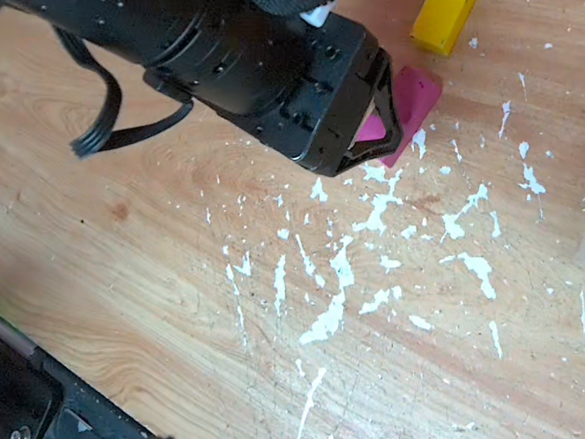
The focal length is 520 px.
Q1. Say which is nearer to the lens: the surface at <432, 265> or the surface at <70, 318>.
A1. The surface at <432, 265>.

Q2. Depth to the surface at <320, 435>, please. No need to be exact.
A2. 13 inches.

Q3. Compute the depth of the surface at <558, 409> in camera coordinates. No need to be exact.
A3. 10 inches.

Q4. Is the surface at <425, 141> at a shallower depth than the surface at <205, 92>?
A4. No.

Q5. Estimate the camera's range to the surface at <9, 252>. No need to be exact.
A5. 21 inches.

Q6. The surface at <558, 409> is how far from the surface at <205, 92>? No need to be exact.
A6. 9 inches.

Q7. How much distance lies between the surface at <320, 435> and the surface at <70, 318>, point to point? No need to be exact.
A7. 10 inches.

